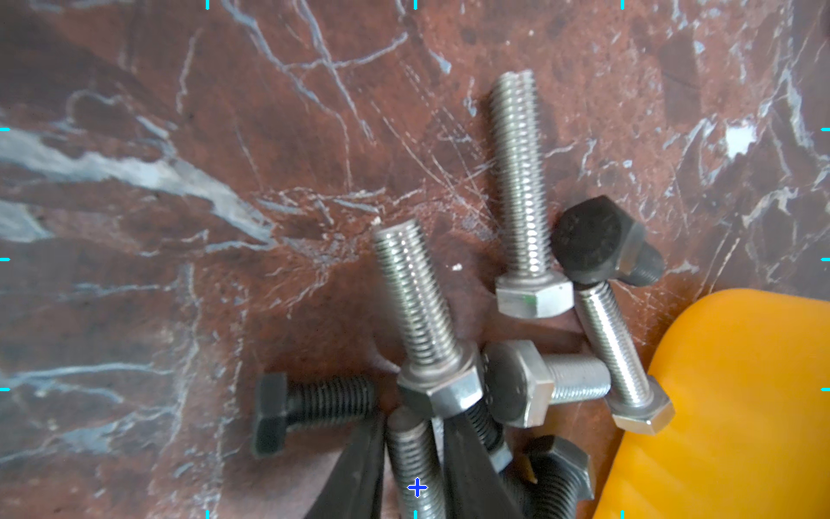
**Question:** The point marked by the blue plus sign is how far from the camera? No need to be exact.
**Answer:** I'd estimate 9 cm.

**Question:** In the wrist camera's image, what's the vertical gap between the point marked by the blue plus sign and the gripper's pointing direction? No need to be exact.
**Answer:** Go 1 cm down.

